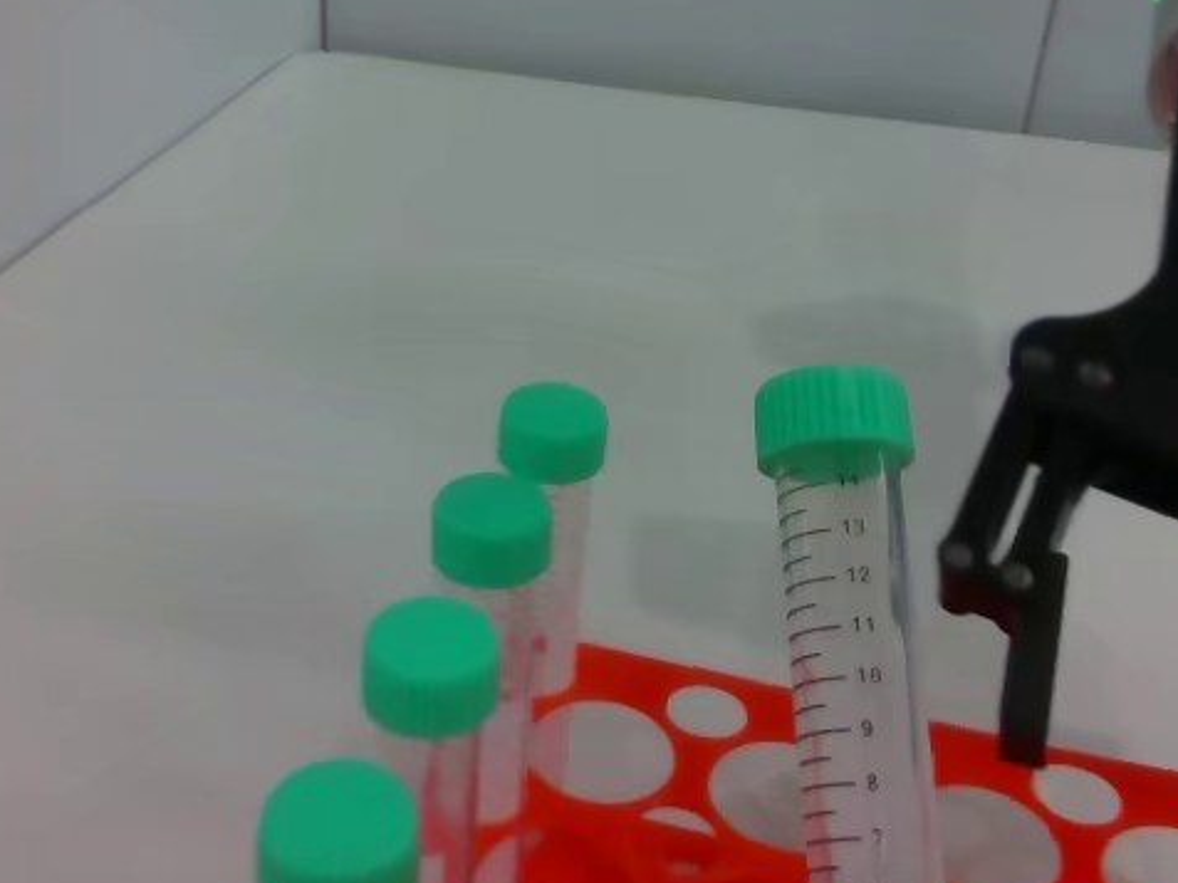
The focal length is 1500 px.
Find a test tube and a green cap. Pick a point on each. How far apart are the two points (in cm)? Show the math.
Test tube: pixel (431, 649), depth ~ 22.1 cm
Green cap: pixel (340, 827), depth ~ 19.1 cm
Difference in the image plane ~ 1.9 cm
Depth difference = 22.1 - 19.1 = 3.0 cm
Distance = sqrt(difference in the image plane**2 + depth difference**2) = sqrt(1.9**2 + 3.0**2) = 3.6 cm
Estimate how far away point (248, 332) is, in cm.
53.8
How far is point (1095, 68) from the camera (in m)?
0.75
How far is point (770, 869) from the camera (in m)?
0.27
